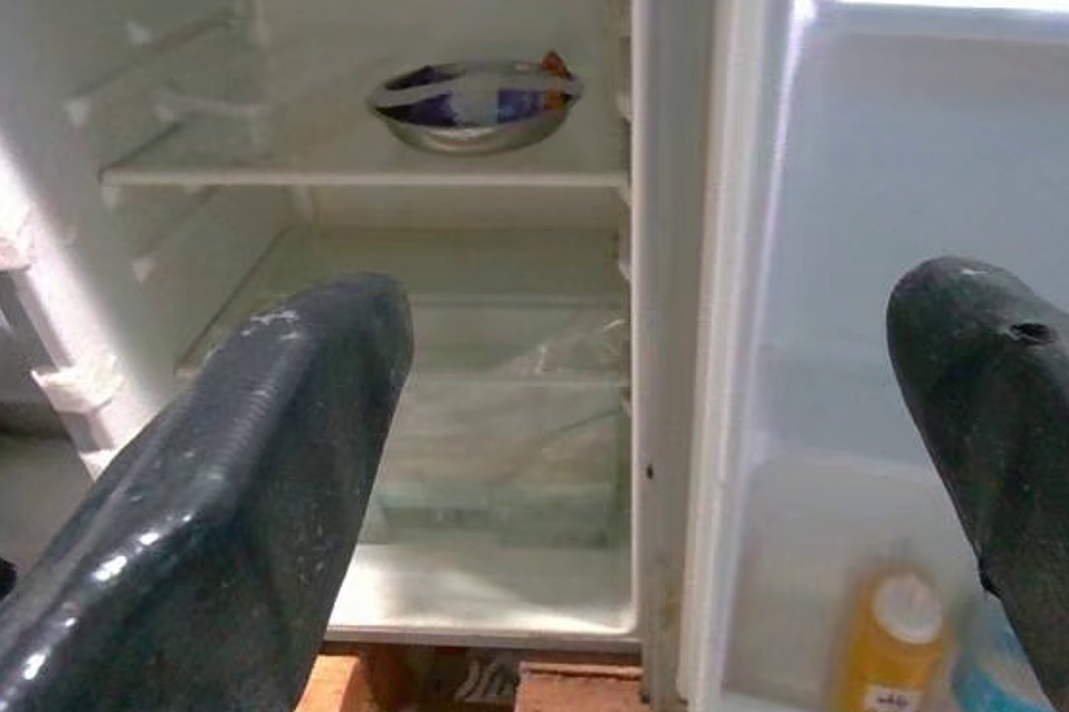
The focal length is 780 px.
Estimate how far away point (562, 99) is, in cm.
56.9
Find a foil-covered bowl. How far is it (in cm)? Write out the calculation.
Position in the image: (473, 102)
Edges: (379, 118), (581, 95)
Apparent size = sqrt((581 - 379)**2 + (118 - 95)**2) = 203 px
Real size ~ 14.5 cm
Depth = focal length * real size / apparent size = 780 * 14.5 / 203 = 55.7 cm
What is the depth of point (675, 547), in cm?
51.2
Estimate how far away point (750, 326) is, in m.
0.303
